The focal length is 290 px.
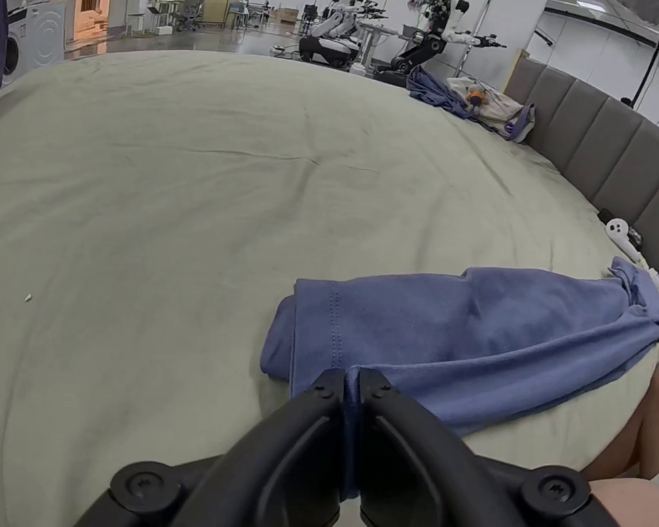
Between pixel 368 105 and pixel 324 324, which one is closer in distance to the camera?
pixel 324 324

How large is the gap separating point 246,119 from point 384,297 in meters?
0.34

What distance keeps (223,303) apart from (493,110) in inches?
43.00

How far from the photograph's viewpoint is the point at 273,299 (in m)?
0.18

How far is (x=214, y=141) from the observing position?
29.9 centimetres

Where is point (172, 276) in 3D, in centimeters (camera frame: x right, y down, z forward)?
(-10.1, 0.9, 16.8)

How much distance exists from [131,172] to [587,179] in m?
1.11

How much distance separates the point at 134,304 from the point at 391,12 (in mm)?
6155

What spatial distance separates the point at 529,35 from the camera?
158.2cm

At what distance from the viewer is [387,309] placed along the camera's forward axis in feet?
0.49

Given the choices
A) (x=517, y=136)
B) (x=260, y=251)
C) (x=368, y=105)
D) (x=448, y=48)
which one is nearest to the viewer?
(x=260, y=251)

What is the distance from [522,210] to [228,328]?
45.5cm

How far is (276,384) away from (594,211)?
942 millimetres

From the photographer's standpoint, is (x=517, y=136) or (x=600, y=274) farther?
(x=517, y=136)

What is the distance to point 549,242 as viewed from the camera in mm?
346

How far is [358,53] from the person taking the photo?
12.031ft

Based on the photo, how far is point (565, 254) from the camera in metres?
0.34

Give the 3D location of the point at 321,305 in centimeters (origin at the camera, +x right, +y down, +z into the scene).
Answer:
(-0.4, 2.2, 14.5)

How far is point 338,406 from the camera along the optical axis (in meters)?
0.09

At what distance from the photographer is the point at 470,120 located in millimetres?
837

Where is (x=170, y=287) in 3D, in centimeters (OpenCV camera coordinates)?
(-9.9, 1.6, 16.2)

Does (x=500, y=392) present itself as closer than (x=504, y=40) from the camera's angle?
Yes

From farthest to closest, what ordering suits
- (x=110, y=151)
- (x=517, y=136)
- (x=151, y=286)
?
(x=517, y=136)
(x=110, y=151)
(x=151, y=286)
